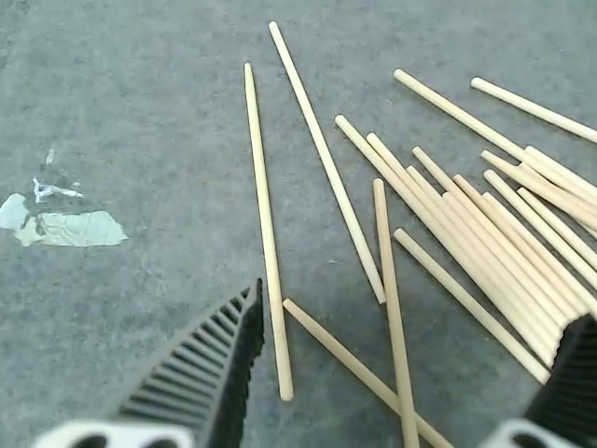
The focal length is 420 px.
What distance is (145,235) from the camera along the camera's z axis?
0.18 metres

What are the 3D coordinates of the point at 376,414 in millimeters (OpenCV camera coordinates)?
(31, 70, 154)

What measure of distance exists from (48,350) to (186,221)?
7.0 centimetres

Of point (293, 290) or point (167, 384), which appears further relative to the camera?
point (293, 290)

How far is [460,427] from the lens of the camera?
6.12 inches

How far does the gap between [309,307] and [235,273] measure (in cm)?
3.3

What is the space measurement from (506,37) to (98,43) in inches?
8.06

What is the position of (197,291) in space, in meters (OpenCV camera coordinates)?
(-0.037, 0.028, 0.169)

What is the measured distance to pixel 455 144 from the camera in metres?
0.20

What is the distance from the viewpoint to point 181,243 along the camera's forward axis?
0.17 metres

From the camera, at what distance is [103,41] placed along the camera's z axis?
0.683ft

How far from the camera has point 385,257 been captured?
0.17 m

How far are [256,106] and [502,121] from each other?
0.12m

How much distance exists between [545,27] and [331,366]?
20.4 cm

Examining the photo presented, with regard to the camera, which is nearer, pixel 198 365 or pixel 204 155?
pixel 198 365

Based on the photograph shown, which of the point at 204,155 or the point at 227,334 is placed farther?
the point at 204,155

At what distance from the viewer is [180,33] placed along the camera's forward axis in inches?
8.37

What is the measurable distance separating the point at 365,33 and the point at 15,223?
184 millimetres

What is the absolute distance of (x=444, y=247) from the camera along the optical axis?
178 mm

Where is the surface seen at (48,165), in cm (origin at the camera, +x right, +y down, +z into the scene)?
(-10.5, -2.4, 18.4)

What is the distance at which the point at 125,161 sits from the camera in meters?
0.19
